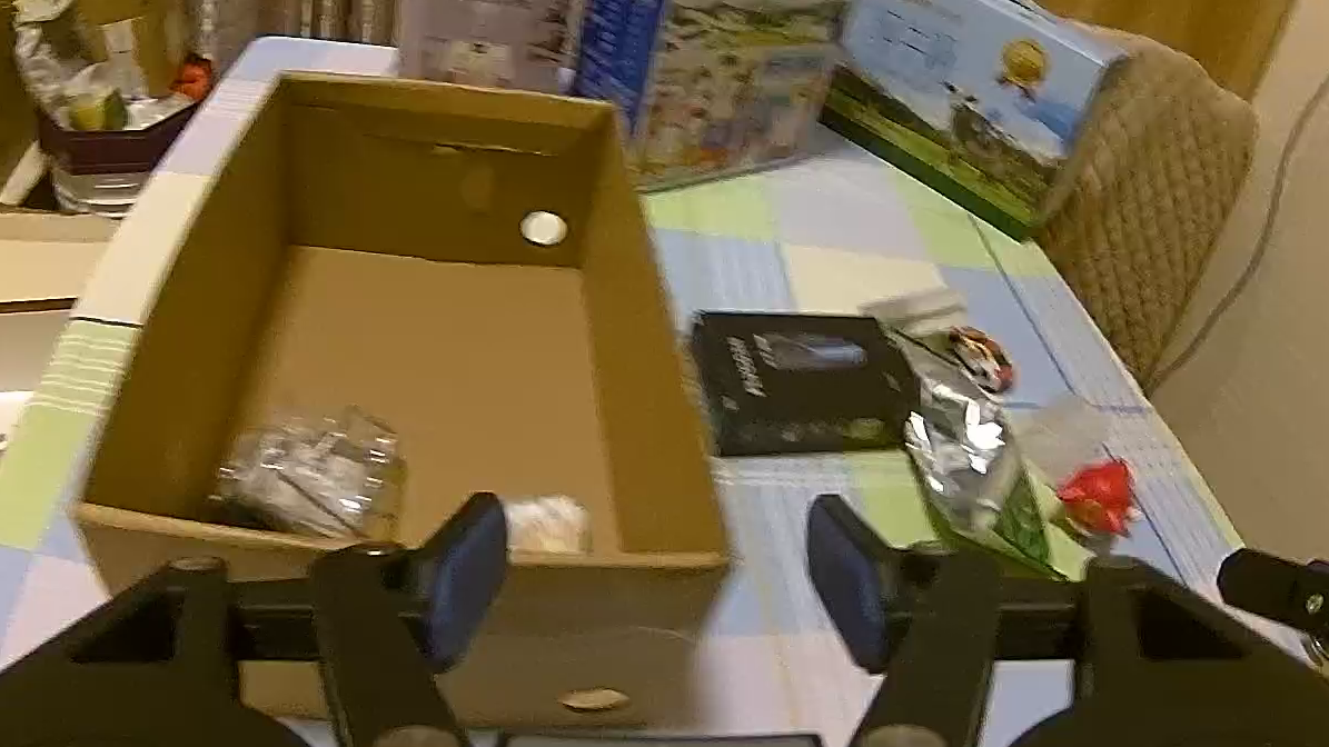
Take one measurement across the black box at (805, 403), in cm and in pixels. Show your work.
Real size: about 8.7 cm
Edges: (802, 315), (807, 453)
Size in pixels = sqrt((807 - 802)^2 + (453 - 315)^2) = 138 px
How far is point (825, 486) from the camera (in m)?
0.470
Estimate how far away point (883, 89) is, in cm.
81.6
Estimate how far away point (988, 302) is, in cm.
67.0
